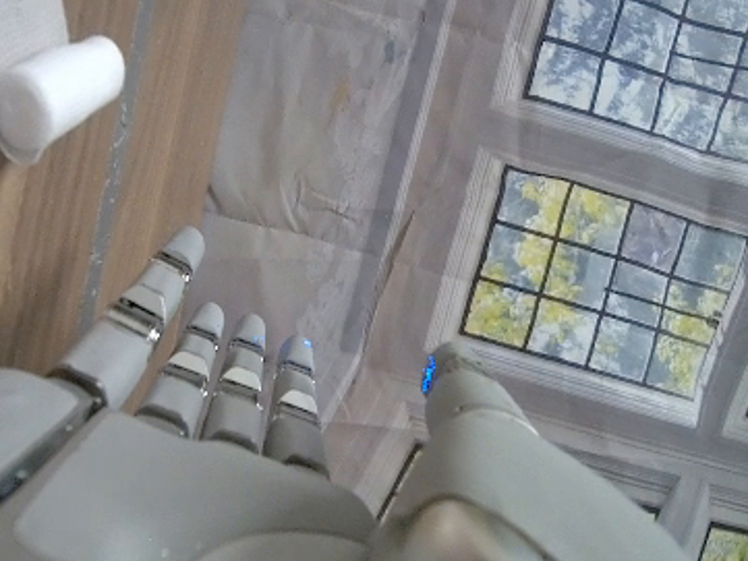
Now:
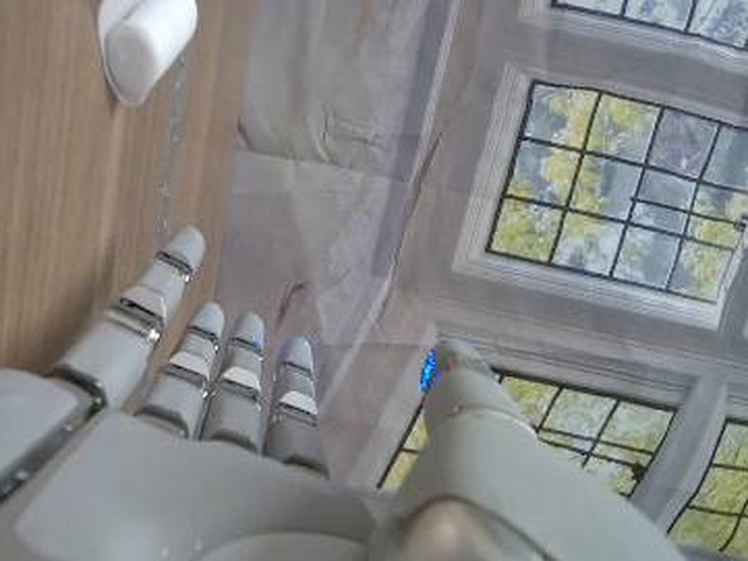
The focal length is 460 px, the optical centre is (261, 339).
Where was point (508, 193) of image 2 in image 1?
[482, 275]
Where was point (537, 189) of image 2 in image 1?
[511, 273]
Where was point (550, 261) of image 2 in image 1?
[524, 347]
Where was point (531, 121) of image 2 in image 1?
[504, 205]
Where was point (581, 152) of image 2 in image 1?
[554, 239]
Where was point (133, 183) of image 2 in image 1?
[39, 251]
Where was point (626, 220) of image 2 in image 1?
[601, 310]
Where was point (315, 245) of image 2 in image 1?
[282, 315]
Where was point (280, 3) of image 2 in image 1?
[256, 73]
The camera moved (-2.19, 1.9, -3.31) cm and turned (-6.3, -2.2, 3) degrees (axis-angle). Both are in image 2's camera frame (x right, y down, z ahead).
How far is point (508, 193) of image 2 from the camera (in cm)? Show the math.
In image 1: (482, 275)
Lens distortion: small, but non-square pixels can throw off triangulation
Depth: about 48.5 cm
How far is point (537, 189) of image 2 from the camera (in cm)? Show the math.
In image 1: (511, 273)
Lens distortion: small, but non-square pixels can throw off triangulation
Depth: about 48.3 cm
